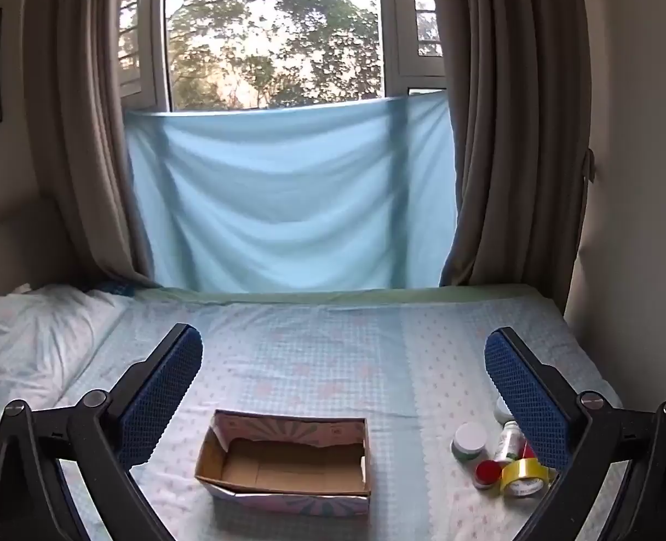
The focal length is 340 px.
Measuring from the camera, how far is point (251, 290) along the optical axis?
144.3 centimetres

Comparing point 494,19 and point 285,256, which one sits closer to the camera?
point 494,19

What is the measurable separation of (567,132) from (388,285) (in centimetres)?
91.6

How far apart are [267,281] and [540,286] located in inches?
43.59

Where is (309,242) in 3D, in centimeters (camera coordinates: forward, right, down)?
(131.1, -9.1, -11.0)

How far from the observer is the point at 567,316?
1.066 metres

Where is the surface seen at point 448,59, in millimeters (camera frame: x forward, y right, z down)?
(818, 346, -621)

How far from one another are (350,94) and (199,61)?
603 millimetres

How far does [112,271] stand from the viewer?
1.156m

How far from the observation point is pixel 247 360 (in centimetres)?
90.7

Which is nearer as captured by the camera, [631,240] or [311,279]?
[631,240]

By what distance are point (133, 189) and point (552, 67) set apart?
1563 millimetres

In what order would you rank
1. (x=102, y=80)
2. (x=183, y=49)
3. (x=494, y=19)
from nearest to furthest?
(x=494, y=19)
(x=102, y=80)
(x=183, y=49)

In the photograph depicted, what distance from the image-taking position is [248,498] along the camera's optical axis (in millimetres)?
488

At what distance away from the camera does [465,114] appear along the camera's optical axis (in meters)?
0.880

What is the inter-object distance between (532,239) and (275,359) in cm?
93.8

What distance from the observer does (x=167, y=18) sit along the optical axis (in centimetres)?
93.4

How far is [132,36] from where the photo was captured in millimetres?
945

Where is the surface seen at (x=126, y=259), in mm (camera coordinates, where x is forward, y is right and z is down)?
(1139, -804, -20)

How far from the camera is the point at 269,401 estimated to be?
0.777 meters

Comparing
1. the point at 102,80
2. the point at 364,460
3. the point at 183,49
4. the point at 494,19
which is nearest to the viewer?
the point at 364,460

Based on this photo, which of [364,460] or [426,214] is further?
[426,214]

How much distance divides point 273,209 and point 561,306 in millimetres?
1171
